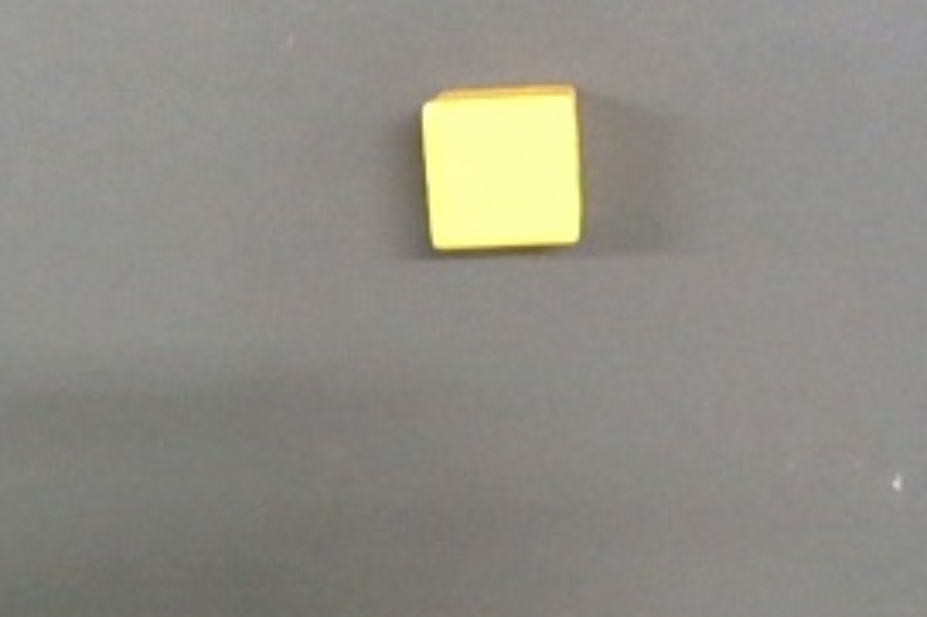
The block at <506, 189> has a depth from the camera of 17.2 in.
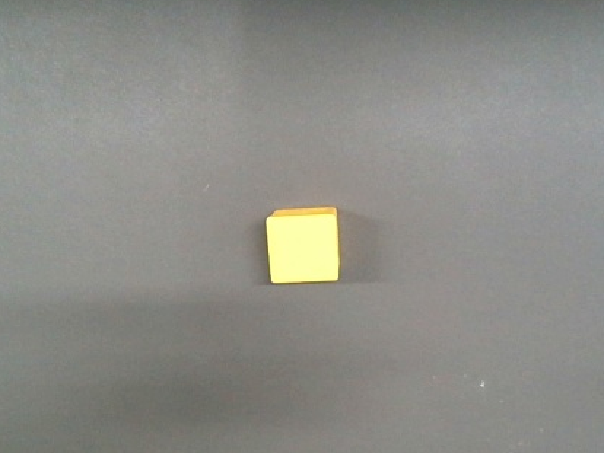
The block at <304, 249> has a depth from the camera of 16.0 in.
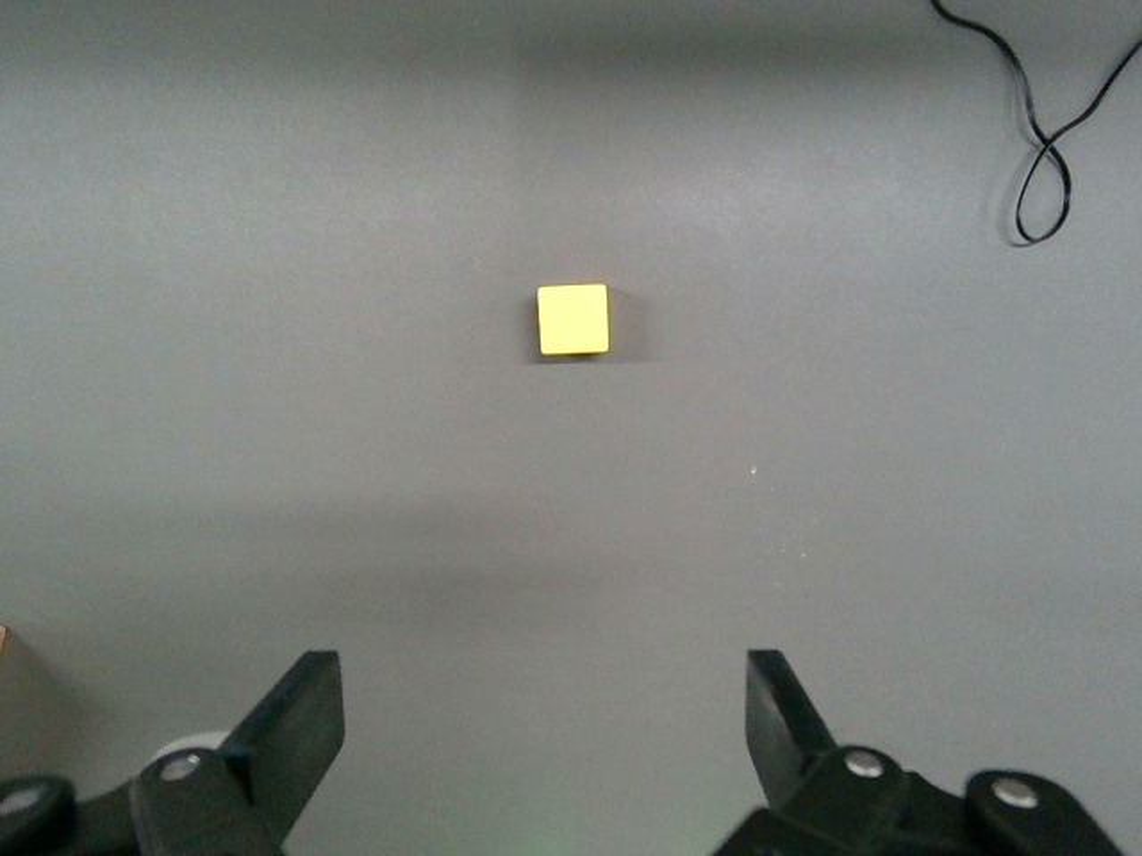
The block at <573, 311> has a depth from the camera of 19.9 in.
